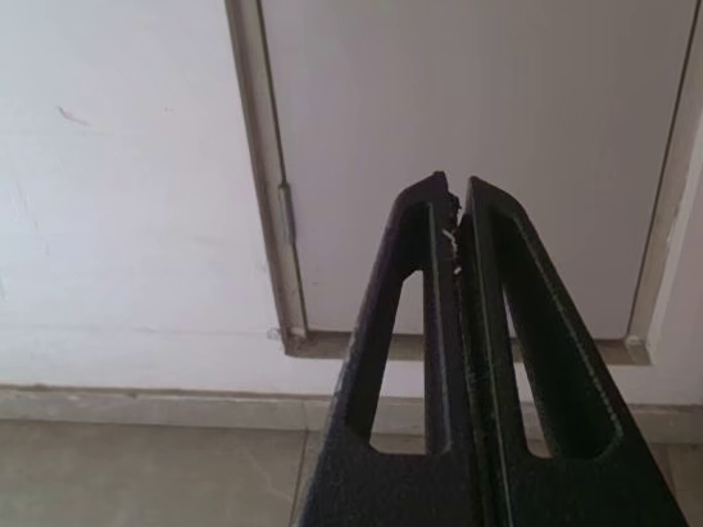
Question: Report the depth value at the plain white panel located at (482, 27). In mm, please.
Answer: 965

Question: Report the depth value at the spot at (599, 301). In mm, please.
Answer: 1232

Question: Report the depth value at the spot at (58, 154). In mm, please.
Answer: 1121

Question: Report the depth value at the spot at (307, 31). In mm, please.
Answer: 996

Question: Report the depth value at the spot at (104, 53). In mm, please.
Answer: 1010

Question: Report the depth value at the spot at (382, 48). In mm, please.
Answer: 998

